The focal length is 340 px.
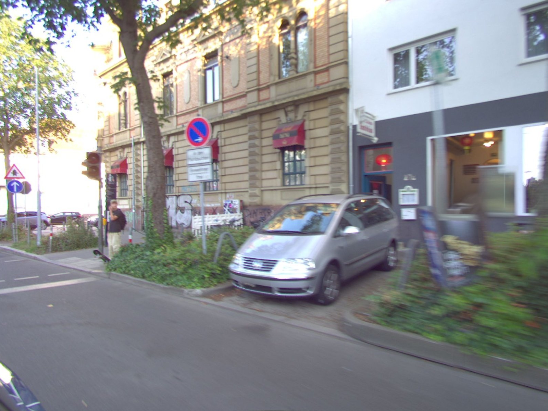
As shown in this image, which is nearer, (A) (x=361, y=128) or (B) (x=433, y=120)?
(B) (x=433, y=120)

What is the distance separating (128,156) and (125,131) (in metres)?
1.49

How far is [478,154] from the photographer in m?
13.6

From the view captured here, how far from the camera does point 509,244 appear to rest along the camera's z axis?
3869mm

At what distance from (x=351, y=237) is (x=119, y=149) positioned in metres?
18.9

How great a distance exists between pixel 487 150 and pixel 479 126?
219 inches

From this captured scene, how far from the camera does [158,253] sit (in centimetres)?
772

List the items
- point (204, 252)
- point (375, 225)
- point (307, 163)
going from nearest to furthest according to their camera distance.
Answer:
point (375, 225) < point (204, 252) < point (307, 163)

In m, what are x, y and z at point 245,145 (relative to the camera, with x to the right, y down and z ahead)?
(-1.18, -2.43, 14.23)

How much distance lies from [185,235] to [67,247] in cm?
630

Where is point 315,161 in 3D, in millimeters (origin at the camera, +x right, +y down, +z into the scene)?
(1459, -1520, 11982)

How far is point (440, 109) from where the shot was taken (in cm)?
393

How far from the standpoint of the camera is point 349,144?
11.2 metres

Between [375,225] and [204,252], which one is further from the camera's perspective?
[204,252]

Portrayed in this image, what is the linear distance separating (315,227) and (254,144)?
339 inches

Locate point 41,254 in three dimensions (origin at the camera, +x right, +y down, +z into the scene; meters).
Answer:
(-8.29, 1.70, 12.28)

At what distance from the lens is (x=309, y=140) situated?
1209 cm

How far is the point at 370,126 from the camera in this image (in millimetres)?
10460

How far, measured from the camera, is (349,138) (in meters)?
11.2

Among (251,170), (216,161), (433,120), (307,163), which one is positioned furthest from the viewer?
(216,161)

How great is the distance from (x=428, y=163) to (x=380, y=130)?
181 centimetres

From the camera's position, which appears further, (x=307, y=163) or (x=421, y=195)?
(x=307, y=163)

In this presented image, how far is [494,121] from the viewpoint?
8.62m
